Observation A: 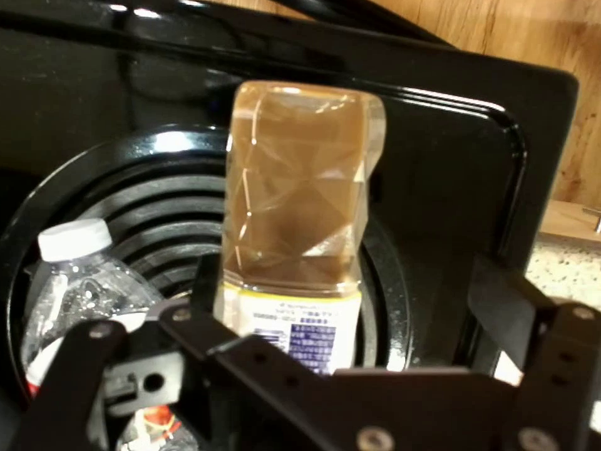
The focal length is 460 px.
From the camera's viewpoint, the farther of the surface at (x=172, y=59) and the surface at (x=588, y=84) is the surface at (x=588, y=84).
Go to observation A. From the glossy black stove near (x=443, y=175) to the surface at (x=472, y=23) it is 98.7 cm.
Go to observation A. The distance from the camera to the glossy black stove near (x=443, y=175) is 25.4 cm.
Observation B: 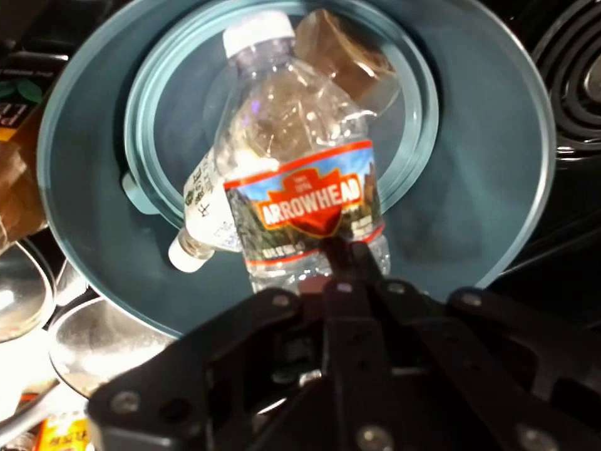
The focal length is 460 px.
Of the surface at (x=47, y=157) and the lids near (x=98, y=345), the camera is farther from the lids near (x=98, y=345).
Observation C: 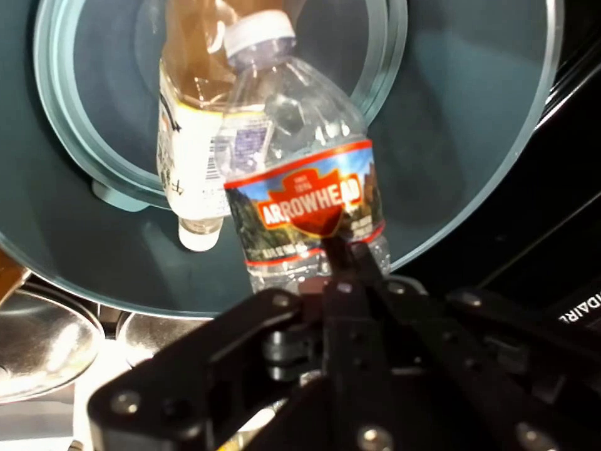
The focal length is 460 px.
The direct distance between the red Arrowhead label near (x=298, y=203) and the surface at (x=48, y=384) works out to 38.0 cm.
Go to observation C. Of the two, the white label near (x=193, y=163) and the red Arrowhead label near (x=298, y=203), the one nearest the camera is the red Arrowhead label.
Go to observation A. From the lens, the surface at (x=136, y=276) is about 20.9 cm away.
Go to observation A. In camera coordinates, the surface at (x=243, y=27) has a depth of 22.1 cm.
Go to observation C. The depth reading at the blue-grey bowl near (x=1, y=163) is 23.2 cm.
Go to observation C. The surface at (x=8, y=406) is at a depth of 59.4 cm.
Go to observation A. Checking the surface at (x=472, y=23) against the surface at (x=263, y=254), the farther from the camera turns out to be the surface at (x=472, y=23).
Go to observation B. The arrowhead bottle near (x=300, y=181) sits 16.7 cm from the camera.
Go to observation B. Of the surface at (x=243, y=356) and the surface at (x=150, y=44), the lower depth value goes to the surface at (x=243, y=356).
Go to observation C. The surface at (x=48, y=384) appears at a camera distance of 41.8 cm.
